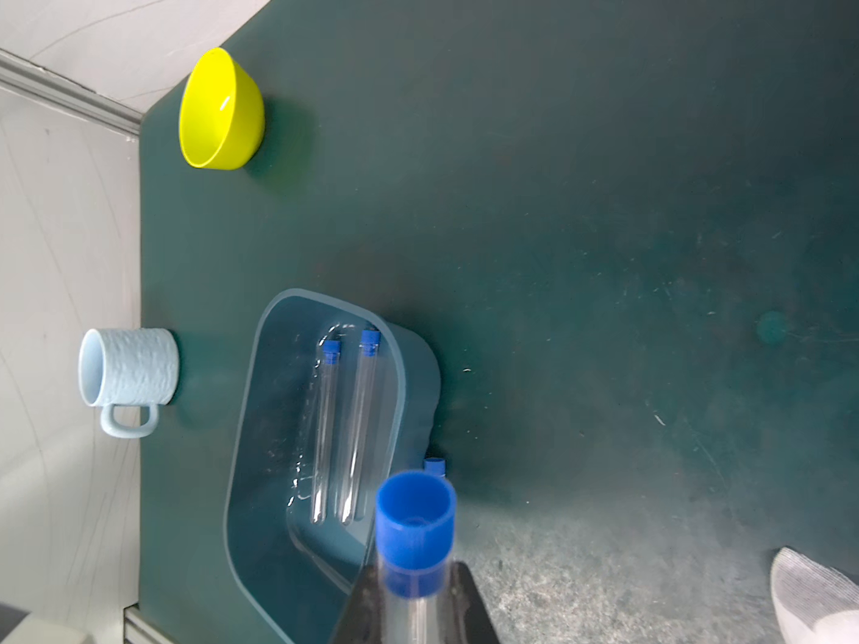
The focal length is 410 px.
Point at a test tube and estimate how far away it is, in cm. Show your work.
Location: (331, 348)
Edge pixels: (316, 523), (330, 339)
Span in pixels = √((330 - 316)² + (523 - 339)²) = 185 px
Real span ≈ 16.1 cm
Distance = focal length · real span / span in pixels = 410 · 16.1 / 185 = 35.7 cm
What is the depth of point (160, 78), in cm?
59.6
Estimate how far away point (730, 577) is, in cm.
20.9
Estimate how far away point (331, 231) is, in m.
0.393
